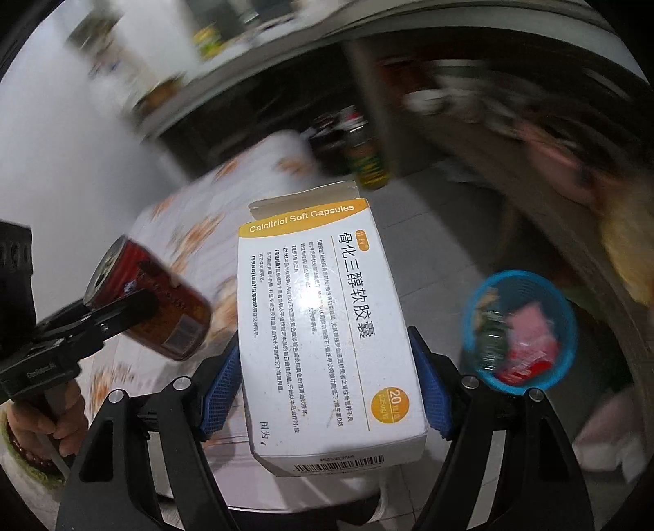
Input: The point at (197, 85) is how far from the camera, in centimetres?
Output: The point at (197, 85) has a depth from the camera of 75.1 cm.
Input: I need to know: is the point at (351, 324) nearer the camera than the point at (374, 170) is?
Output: yes
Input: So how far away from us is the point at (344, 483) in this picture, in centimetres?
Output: Measured from the camera, the point at (344, 483) is 12.9 cm away.
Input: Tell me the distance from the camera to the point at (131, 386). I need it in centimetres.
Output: The z-distance from the camera to the point at (131, 386) is 25.0 cm.
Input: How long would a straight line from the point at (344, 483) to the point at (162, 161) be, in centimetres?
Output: The point at (344, 483) and the point at (162, 161) sit about 135.2 cm from each other.
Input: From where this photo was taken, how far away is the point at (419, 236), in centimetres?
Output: Looking through the camera, the point at (419, 236) is about 83.2 cm away.
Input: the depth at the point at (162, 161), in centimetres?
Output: The point at (162, 161) has a depth from the camera of 96.8 cm.
